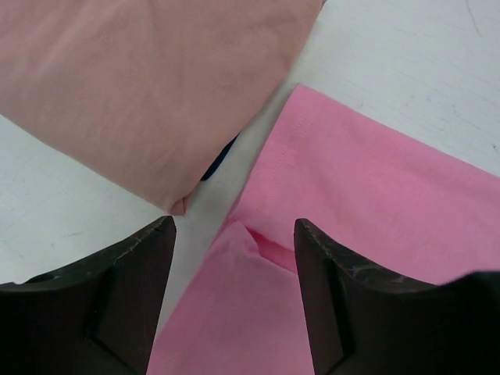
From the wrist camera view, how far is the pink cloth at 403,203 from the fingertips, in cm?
12.5 cm

